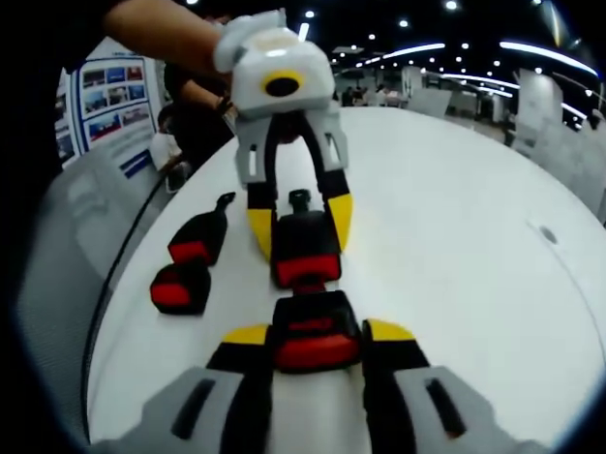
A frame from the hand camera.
The point at [356, 71] appears at a camera distance of 474.4 centimetres.
The point at [381, 310] and the point at [319, 212] are 10.2 centimetres apart.
The range from the camera to the point at [149, 146] is 139.0 centimetres.
